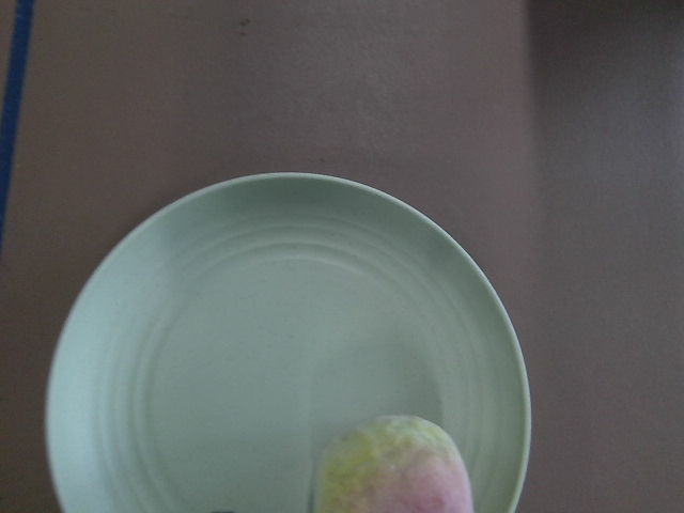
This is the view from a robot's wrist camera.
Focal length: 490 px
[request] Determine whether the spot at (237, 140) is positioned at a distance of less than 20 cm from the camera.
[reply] no
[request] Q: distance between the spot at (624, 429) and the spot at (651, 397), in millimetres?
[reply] 24 mm
